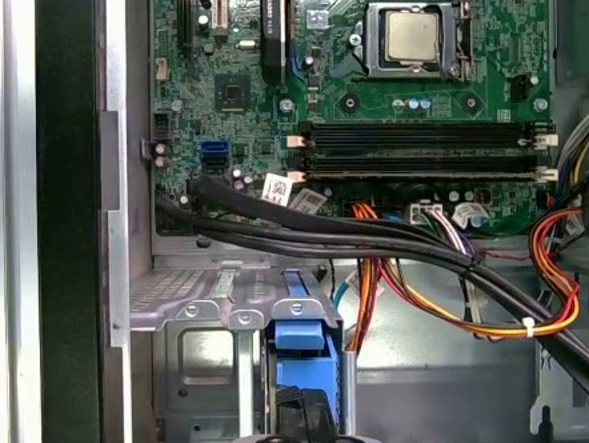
i need the depth for the spot at pixel [433, 71]
Measured from the camera, the spot at pixel [433, 71] is 31.7cm away.
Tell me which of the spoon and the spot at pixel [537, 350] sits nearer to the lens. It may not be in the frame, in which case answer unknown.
unknown
Point to the disk. It may not be in the frame, in which case answer unknown.
[297, 328]
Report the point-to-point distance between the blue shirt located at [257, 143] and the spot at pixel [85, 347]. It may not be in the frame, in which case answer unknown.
unknown
Tell me how far it is between the spot at pixel [447, 360] and the spot at pixel [428, 372].
From the spot at pixel [447, 360] to the spot at pixel [428, 372] it is 1.4cm.
